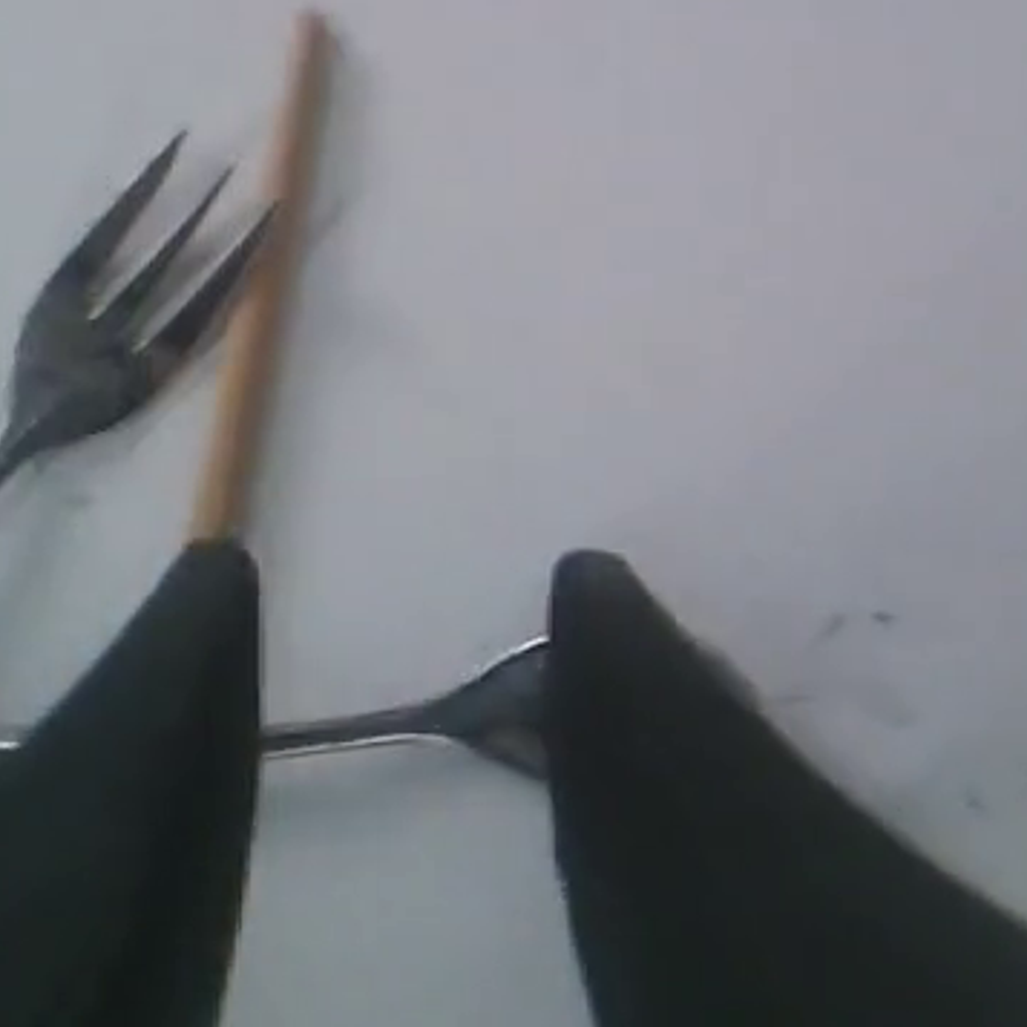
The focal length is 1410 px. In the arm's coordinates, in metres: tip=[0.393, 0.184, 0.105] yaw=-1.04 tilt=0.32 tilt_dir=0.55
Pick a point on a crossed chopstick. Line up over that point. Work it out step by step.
Crossed chopstick: pixel (260, 268)
Spot straight below the gripper: (420, 543)
Offset right in the image ≈ -0.026 m
Offset up in the image ≈ 0.042 m
Image right, in the arm's axes = (cos(yaw), sin(yaw)) = (cos(-1.04), sin(-1.04)) = (0.506, -0.862)
Image up, in the arm's axes = (-sin(yaw), cos(yaw)) = (0.862, 0.506)
Move = offset right * image right + offset up * image up = -0.026 * (0.506, -0.862) + 0.042 * (0.862, 0.506) = (0.023, 0.044) m
Goal = tip + move = (0.393, 0.184) + (0.023, 0.044) = (0.416, 0.228) m
Length of the move = sqrt(0.023^2 + 0.044^2) = 0.050 m
Lined up to begin with (within 0.02 m)? 0.050 >= 0.02, so no
